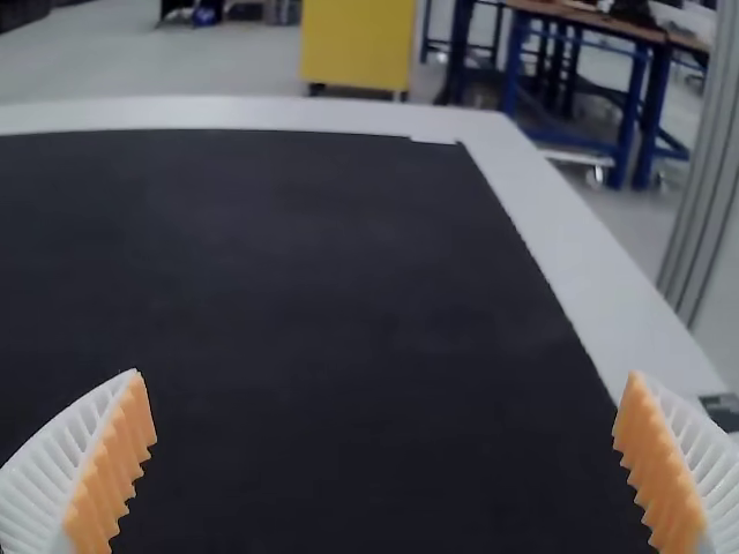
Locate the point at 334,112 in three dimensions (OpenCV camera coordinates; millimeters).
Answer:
(-73, -297, 1026)

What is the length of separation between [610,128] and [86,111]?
13.358ft

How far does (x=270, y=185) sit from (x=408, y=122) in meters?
0.379

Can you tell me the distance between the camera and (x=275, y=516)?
31.3 cm

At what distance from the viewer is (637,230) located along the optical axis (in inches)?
117.30

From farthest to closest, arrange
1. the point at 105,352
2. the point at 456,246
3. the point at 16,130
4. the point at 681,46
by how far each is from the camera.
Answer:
the point at 681,46 → the point at 16,130 → the point at 456,246 → the point at 105,352

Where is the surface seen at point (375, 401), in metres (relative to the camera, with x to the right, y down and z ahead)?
(-0.002, 0.071, 0.406)

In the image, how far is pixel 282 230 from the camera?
1.999 feet

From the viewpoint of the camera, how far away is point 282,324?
46.9 centimetres

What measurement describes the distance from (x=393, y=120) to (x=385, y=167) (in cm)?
25.7

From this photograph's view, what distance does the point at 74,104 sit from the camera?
1.023m

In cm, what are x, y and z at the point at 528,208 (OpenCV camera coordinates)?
(17.8, -9.8, 73.7)

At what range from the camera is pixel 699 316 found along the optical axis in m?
1.030

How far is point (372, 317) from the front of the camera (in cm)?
49.1

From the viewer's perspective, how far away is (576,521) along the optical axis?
32.4 cm

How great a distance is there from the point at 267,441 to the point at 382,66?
4.014 metres

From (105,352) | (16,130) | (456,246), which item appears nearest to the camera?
(105,352)

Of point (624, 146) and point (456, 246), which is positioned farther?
point (624, 146)

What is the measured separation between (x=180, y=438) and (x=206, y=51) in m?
5.627

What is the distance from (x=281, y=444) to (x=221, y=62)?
5.123m

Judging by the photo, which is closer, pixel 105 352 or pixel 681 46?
pixel 105 352

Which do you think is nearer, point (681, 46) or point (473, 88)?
point (681, 46)

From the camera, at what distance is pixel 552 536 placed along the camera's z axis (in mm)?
314
